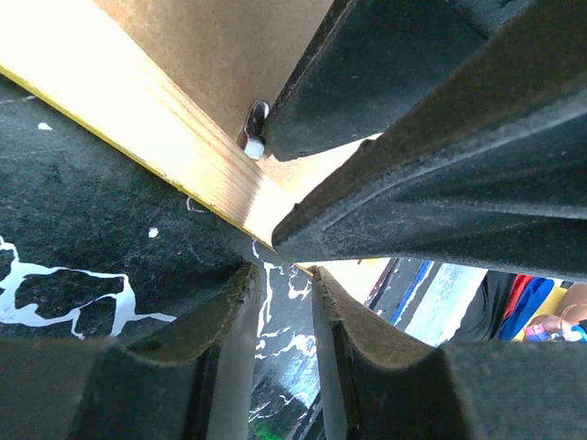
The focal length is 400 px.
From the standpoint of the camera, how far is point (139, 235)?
4.08 inches

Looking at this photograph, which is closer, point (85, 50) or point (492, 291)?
point (85, 50)

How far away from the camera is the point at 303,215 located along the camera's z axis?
0.259 feet

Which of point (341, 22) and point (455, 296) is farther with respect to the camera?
point (455, 296)

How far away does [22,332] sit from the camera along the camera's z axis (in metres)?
0.089

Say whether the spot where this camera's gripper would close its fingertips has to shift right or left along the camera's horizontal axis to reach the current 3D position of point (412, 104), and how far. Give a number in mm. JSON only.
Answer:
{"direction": "right", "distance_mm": 34}

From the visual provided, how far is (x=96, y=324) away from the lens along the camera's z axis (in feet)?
0.344

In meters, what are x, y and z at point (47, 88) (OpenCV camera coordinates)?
(-0.043, -0.023, 0.068)

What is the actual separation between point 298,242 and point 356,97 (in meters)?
0.039

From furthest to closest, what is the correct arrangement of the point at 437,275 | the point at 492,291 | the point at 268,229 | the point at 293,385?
the point at 492,291
the point at 437,275
the point at 293,385
the point at 268,229

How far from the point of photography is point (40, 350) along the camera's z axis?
3.3 centimetres

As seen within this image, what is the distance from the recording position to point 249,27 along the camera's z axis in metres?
0.098

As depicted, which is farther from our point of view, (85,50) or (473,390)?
(85,50)

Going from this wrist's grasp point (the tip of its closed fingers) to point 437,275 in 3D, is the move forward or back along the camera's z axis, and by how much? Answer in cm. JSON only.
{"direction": "forward", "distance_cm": 27.7}

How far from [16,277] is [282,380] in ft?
0.543

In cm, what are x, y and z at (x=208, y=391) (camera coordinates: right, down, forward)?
(-1.3, 2.7, 6.2)

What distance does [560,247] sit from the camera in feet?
0.252

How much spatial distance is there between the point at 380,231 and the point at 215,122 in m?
0.054

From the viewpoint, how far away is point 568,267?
76 mm

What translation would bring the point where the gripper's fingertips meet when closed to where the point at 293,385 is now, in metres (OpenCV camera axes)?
(0.004, 0.080, 0.086)

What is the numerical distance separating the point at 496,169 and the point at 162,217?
0.268 ft

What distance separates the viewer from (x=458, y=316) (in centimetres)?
75.5

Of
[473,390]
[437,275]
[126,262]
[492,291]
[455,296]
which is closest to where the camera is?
[473,390]

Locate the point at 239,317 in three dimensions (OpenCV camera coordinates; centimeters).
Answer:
(-1.3, 2.4, 9.7)

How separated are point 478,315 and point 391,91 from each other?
39.27 inches

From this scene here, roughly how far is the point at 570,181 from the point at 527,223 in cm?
1.7

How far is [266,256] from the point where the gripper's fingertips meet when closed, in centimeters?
1.0
